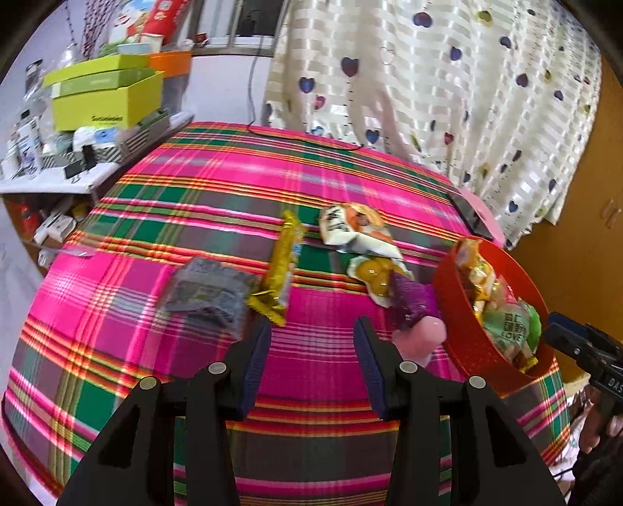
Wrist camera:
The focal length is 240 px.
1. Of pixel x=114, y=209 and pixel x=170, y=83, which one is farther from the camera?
Pixel x=170, y=83 is further away.
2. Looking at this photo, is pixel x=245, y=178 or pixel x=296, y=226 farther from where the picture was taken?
It's pixel x=245, y=178.
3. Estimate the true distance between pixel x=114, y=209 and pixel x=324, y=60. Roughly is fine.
62 cm or so.
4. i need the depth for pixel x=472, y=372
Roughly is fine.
About 18 cm.
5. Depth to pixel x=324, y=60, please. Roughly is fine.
Estimated at 48 cm.
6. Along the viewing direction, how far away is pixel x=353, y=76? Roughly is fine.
I'd say 52 cm.
